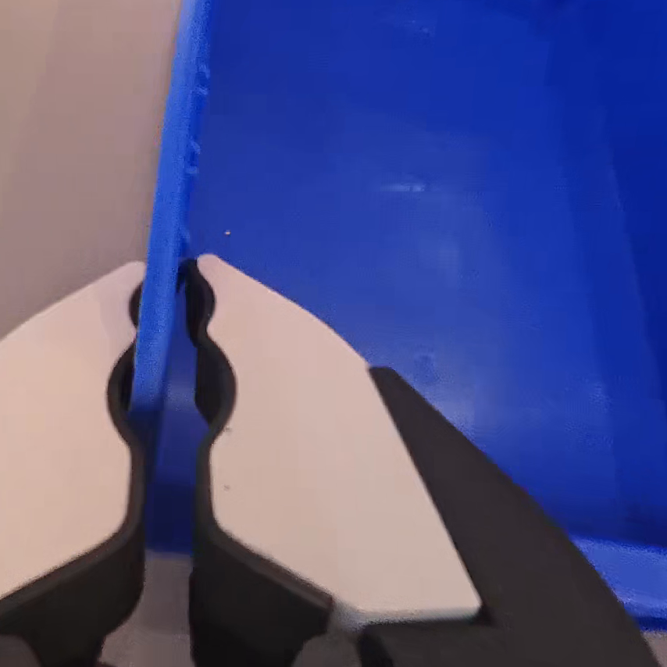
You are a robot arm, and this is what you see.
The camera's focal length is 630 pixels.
Now determine: the spot at column 372, row 652 or the spot at column 631, row 408, which is farther from the camera?
=> spot at column 631, row 408
Checking: how far is the spot at column 245, row 51 from my camera right now (centimeters)? Number only.
=> 25.7
For the spot at column 610, row 595 and the spot at column 633, row 151, whose distance to the camera is larger?
=> spot at column 633, row 151
Compute the depth of the spot at column 169, row 560 in camera coordinates. (in centimeters) Number only.
=> 17.4
